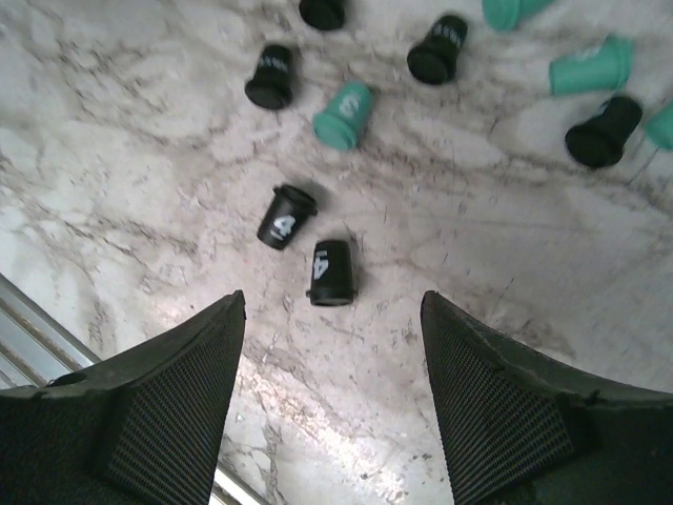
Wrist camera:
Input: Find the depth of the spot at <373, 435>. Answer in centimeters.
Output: 29 cm
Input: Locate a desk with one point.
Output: <126, 158>
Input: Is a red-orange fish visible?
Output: no
